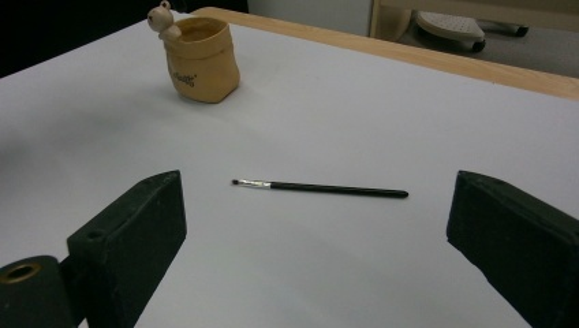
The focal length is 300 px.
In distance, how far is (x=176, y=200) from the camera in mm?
89

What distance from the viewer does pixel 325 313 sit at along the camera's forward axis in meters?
0.184

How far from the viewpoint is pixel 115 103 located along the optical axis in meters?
0.375

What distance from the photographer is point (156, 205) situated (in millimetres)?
78

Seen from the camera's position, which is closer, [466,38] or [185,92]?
[185,92]

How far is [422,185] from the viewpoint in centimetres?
25.0

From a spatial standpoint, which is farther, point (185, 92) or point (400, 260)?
point (185, 92)

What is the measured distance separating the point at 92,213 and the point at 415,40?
1.926 meters

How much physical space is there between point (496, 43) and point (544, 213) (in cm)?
206.9

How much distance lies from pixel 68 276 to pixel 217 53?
0.302 meters

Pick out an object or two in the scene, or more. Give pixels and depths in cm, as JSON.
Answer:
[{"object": "cup", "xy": [200, 58], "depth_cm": 31.7}, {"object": "thin brush", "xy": [321, 186], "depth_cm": 25.2}]

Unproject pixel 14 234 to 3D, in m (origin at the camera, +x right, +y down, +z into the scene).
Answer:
(-0.226, 0.058, 0.242)

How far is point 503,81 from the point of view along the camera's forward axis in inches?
14.99

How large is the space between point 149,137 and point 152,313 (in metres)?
0.191

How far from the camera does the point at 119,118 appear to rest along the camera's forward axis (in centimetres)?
35.1

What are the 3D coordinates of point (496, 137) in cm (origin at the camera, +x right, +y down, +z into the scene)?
(20.0, -2.5, 28.3)

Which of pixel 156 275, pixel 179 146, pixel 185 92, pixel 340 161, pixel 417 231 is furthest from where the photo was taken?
pixel 185 92

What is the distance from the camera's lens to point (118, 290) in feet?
0.205
